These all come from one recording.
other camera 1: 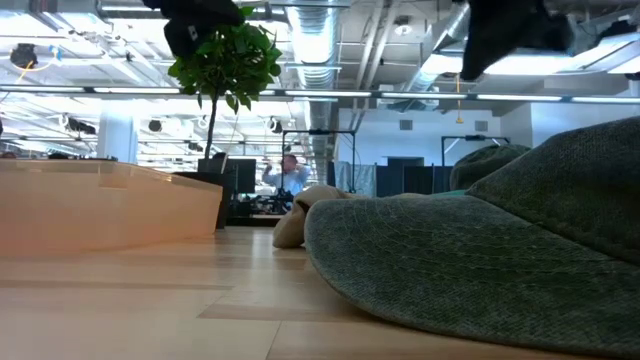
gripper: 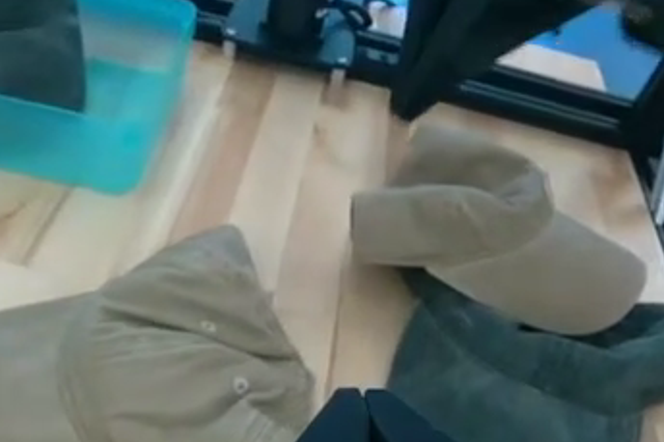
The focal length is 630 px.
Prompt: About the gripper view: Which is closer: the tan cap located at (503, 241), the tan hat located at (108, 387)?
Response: The tan hat

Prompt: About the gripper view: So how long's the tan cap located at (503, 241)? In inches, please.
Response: 7.4 inches

